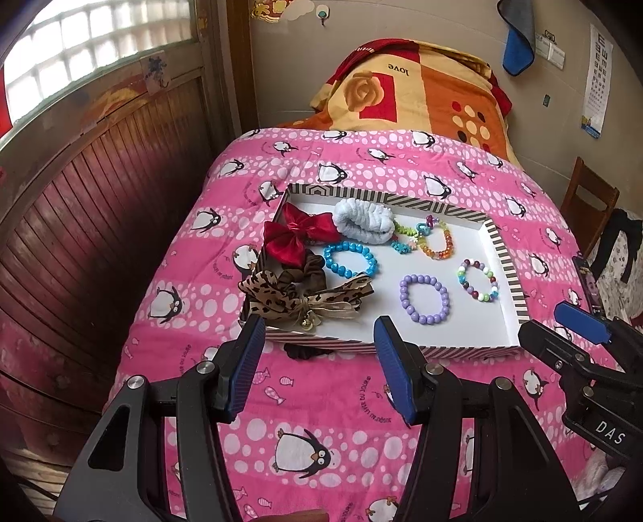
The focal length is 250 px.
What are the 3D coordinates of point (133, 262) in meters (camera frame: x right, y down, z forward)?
(-0.355, -0.003, 0.381)

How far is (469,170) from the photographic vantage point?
431 millimetres

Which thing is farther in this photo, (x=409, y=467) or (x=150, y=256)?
(x=150, y=256)

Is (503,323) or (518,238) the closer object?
(503,323)

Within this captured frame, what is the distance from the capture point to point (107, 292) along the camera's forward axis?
31.1 cm

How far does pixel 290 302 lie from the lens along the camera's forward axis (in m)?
0.242

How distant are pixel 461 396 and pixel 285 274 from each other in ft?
0.728

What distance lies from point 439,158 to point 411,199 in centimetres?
19.6

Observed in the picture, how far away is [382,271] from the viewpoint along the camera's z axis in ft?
0.987

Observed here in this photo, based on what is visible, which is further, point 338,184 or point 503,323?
point 338,184

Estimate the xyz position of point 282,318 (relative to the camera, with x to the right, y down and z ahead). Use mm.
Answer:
(-35, 53, 235)

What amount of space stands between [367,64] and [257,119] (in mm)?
426

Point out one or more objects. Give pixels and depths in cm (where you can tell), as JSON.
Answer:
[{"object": "orange patchwork blanket", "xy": [422, 92], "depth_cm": 47.2}, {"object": "eye chart", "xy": [598, 80]}, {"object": "wooden chair", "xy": [588, 204]}, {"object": "pink penguin-print quilt", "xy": [321, 401], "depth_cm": 21.1}]

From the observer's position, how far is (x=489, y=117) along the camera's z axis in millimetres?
467

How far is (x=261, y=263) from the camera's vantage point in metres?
0.270

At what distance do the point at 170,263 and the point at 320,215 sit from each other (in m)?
0.215

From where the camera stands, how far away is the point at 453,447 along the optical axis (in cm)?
4.3

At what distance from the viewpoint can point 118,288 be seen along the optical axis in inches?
13.37
